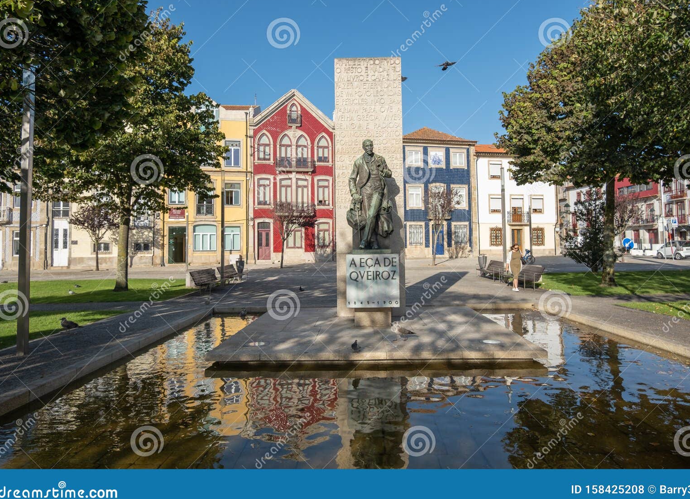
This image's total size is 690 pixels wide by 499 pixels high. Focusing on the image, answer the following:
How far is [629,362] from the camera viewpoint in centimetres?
664

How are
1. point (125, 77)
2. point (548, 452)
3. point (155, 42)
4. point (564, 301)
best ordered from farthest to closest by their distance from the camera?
point (155, 42)
point (564, 301)
point (125, 77)
point (548, 452)

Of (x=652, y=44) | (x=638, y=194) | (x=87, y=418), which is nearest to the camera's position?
(x=87, y=418)

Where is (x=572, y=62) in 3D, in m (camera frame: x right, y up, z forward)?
(9.37, 7.71, 17.36)

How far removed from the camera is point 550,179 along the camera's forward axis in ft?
55.7

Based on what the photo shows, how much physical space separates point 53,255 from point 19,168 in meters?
35.4

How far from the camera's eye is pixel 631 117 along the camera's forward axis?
12.0m

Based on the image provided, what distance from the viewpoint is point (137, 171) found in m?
15.7

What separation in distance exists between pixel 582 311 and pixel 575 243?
36.9ft

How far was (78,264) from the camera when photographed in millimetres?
37865

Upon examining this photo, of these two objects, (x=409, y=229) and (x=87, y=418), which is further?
(x=409, y=229)

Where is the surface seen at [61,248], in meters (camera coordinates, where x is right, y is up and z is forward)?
(-25.11, 0.11, 38.01)

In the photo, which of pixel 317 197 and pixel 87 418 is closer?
pixel 87 418

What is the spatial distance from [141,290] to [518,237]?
40762mm

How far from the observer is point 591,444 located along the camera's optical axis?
396cm

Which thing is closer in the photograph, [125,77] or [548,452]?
[548,452]

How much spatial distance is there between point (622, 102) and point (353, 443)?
1258 cm

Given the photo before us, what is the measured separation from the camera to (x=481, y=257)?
25.9 metres

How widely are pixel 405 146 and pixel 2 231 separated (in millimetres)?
38620

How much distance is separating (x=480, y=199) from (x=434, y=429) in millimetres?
44969

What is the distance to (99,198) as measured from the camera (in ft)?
64.6

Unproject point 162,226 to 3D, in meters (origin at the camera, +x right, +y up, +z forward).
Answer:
(-16.57, 2.12, 38.81)

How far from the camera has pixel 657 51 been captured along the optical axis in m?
9.63
